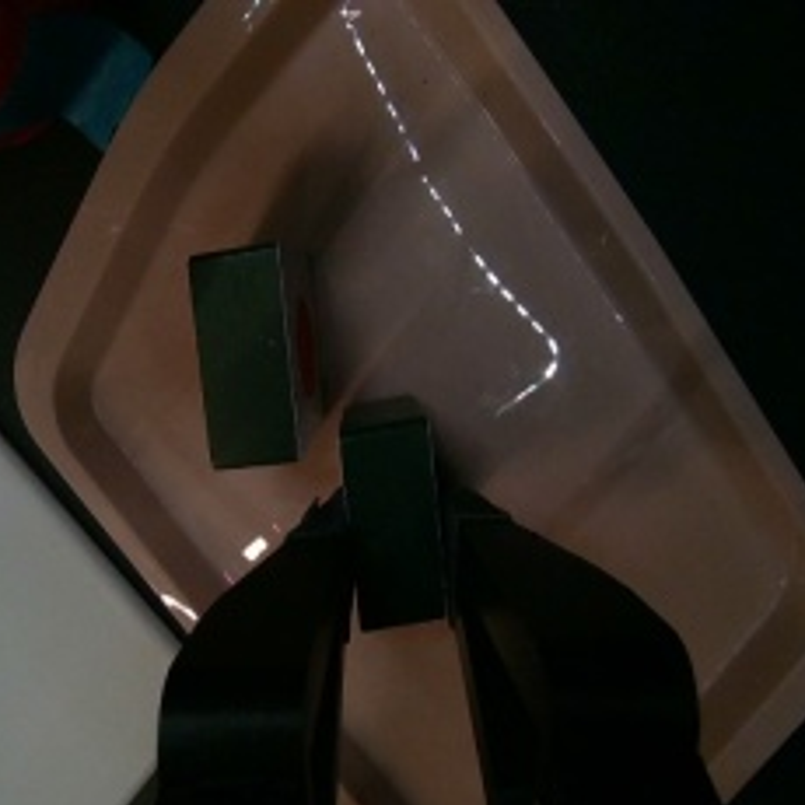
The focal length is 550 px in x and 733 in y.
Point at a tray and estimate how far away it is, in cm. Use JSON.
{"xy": [477, 260], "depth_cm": 15.0}
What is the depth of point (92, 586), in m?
0.17
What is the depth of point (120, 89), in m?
0.14
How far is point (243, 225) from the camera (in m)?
0.15
